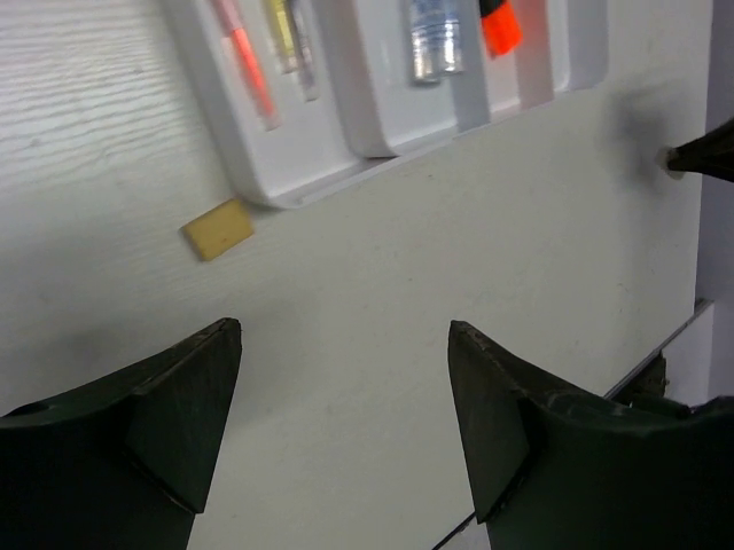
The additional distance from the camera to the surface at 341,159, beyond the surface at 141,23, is 2.9 inches.
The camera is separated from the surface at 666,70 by 20.6 inches.
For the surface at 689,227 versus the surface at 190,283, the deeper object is the surface at 689,227.
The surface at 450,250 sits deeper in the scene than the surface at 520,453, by 11.3 inches.
